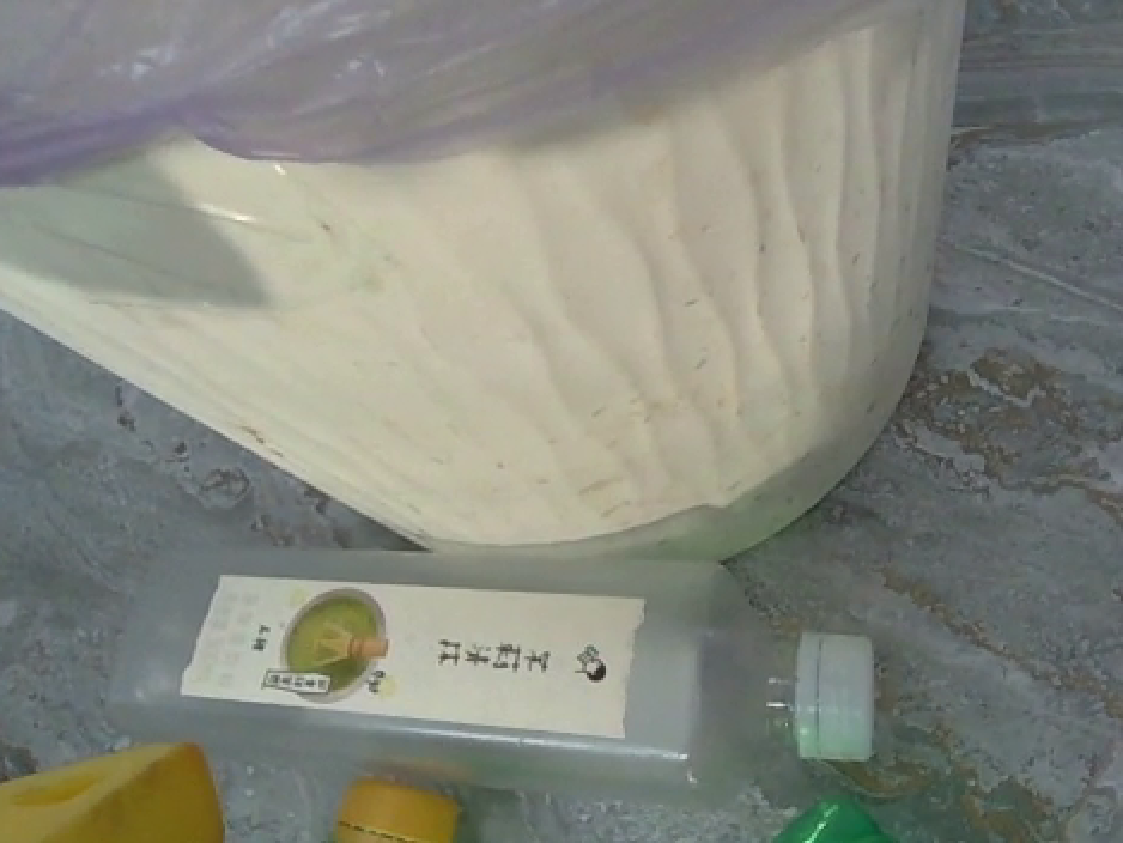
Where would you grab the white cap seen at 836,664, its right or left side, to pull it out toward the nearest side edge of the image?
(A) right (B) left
A
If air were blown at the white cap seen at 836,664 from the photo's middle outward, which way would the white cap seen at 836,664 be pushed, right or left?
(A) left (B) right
B
